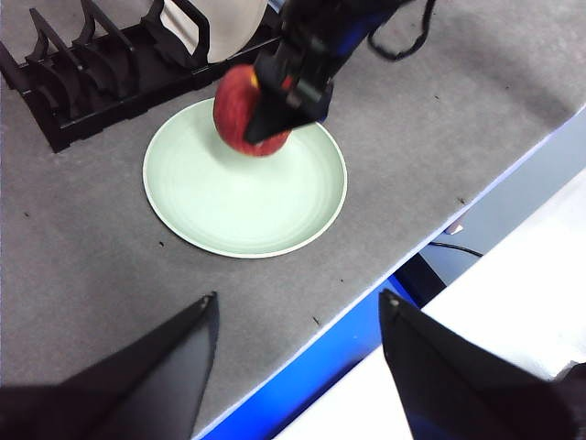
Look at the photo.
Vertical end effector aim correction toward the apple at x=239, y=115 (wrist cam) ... up
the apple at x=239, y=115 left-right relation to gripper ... left
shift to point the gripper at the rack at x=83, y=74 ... 0.204 metres to the left; 0.063 metres up
